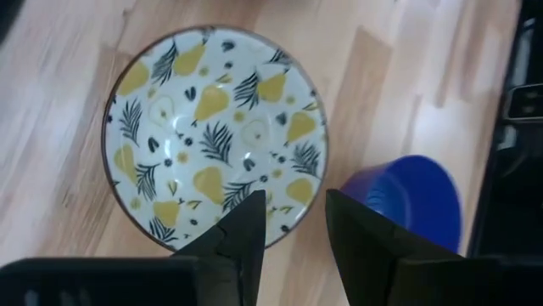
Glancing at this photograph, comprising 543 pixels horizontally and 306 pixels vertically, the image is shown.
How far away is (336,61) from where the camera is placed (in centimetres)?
24.5

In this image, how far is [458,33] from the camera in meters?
0.316

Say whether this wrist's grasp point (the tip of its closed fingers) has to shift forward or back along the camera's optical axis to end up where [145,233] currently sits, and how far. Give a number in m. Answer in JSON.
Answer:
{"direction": "forward", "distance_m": 0.030}

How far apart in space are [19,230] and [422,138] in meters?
0.338

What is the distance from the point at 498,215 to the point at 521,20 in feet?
0.874

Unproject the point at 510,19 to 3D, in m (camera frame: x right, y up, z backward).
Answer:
(0.314, 0.180, -0.361)

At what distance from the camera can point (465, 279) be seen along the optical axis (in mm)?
40

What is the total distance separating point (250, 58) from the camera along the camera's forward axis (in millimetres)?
163

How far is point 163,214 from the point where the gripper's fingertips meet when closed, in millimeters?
85

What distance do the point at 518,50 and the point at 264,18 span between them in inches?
14.55

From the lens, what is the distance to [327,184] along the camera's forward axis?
24.1 cm

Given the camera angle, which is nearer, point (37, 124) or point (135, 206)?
point (135, 206)

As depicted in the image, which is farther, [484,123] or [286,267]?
[484,123]

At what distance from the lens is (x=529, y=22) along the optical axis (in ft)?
1.224

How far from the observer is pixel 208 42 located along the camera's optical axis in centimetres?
14.7

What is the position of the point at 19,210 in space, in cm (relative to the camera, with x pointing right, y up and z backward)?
(-14.3, -3.1, -15.4)

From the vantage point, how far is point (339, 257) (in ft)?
0.299

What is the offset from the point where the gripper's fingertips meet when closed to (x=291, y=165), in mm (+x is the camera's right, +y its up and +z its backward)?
(2, 13, -73)

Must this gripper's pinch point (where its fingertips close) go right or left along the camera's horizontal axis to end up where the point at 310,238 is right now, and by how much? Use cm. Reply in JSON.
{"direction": "right", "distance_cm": 2.2}

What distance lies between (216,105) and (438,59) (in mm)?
260

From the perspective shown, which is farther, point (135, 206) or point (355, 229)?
point (135, 206)

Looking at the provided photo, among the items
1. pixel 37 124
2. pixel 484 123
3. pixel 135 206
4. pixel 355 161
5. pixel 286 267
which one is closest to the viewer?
pixel 135 206

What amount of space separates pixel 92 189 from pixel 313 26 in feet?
0.679

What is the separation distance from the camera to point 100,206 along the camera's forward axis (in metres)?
0.170

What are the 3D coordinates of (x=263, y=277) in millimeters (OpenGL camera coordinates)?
(-8, -95, -215)

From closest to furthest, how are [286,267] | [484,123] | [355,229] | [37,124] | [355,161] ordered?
1. [355,229]
2. [37,124]
3. [286,267]
4. [355,161]
5. [484,123]

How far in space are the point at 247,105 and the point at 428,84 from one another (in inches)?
8.56
